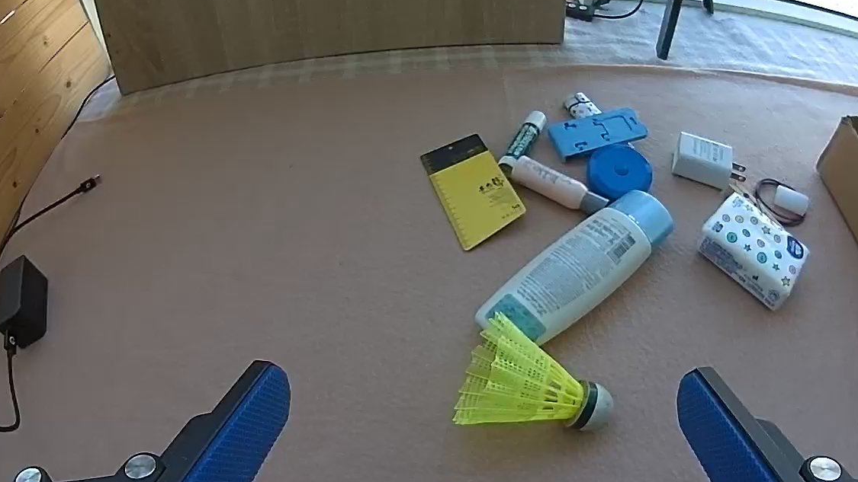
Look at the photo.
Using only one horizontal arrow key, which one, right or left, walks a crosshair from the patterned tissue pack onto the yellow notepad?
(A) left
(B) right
A
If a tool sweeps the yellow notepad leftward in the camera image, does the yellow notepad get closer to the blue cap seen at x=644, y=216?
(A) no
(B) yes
A
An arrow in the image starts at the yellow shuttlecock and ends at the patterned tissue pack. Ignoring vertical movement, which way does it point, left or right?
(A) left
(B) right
B
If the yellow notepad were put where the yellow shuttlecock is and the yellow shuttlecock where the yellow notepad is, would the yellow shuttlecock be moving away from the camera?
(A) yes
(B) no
A
